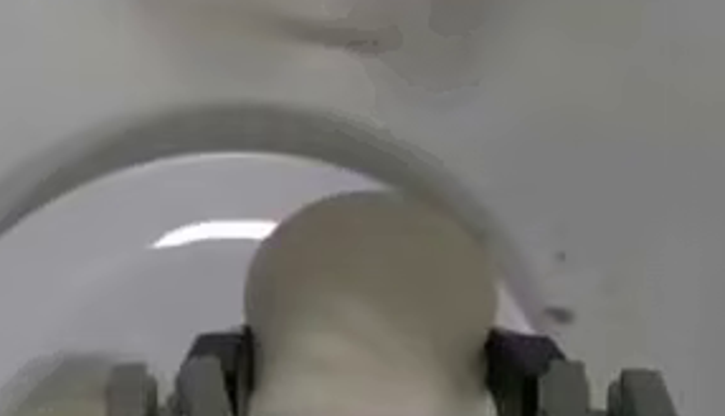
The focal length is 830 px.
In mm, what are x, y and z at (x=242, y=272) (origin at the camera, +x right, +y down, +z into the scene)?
(-56, 29, 383)

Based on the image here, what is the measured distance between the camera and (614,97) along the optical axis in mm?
441

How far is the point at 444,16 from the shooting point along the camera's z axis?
0.42 m

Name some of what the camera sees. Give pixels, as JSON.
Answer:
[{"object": "baozi", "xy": [366, 303]}]

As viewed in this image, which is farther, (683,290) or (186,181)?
(683,290)

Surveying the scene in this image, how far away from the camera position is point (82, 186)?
349 mm

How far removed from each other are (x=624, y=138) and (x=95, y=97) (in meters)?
0.27

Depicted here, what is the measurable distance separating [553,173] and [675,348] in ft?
0.38

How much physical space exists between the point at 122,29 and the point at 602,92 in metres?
0.25

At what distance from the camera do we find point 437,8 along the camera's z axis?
0.42 meters

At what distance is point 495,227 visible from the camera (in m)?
0.42

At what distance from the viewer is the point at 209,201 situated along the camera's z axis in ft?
1.22

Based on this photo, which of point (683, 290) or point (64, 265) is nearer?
point (64, 265)

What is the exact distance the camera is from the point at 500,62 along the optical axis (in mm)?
425

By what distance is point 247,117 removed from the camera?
393mm

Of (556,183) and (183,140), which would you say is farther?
(556,183)

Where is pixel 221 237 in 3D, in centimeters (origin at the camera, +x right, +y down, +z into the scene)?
(-6.4, 1.3, 37.7)

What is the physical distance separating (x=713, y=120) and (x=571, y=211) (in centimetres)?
9.9
